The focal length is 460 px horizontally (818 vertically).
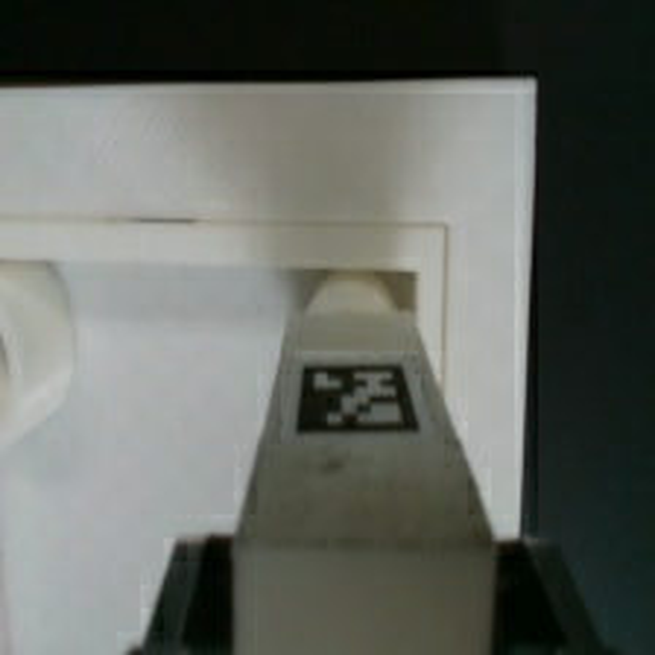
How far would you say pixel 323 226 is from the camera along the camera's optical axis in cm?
12.1

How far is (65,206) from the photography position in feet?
0.42

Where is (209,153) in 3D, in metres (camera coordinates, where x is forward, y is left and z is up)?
(0.122, 0.033, 0.025)

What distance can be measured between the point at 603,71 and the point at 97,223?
14.6 centimetres

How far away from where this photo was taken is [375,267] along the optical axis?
12.1 centimetres

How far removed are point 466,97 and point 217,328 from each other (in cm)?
8.8

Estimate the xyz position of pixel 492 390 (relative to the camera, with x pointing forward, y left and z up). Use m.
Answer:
(0.121, -0.042, -0.010)

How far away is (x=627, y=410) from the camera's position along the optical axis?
0.14 m

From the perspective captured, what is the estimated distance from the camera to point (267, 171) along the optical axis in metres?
0.12

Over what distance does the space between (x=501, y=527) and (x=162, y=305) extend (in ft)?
0.37

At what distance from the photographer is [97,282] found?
0.515ft

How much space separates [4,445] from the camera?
0.465 ft

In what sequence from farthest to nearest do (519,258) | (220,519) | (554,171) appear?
(220,519) > (554,171) > (519,258)

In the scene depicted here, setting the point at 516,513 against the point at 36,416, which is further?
the point at 36,416

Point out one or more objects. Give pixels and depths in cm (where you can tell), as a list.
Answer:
- leg [358, 440]
- tray [176, 176]: 12.4 cm
- round socket [30, 337]: 14.2 cm

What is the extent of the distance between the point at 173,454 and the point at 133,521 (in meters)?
0.02

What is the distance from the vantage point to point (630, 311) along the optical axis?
142 millimetres
